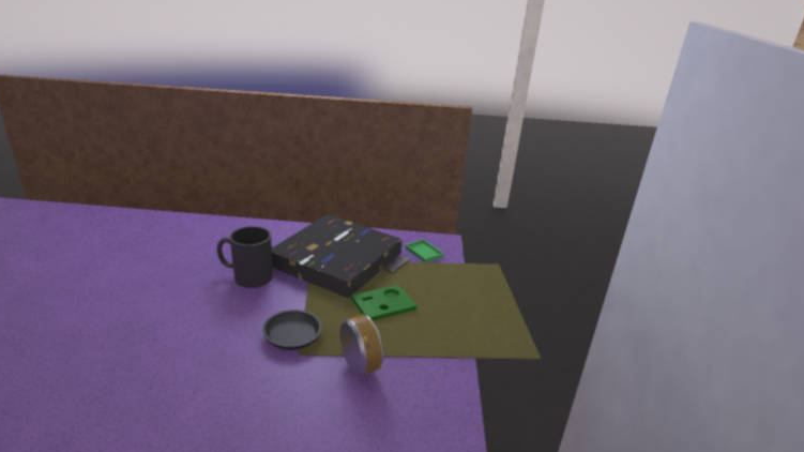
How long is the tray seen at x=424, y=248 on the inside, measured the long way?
0.064 m.
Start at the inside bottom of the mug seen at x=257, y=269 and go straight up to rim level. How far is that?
0.088 m.
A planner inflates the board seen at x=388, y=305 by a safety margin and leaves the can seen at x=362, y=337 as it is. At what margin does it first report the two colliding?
0.073 m.
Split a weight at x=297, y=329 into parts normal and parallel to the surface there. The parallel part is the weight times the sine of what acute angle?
0 deg.
